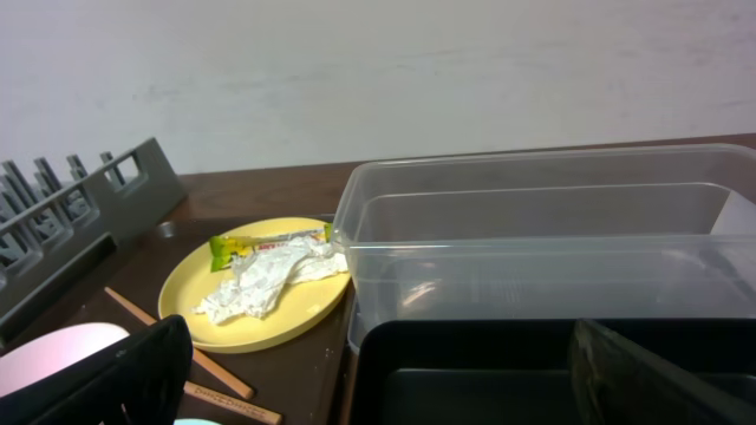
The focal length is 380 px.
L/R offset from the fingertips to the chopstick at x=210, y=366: left 12.8 cm
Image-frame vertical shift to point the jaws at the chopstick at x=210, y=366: down
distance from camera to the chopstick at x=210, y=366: 29.6 cm
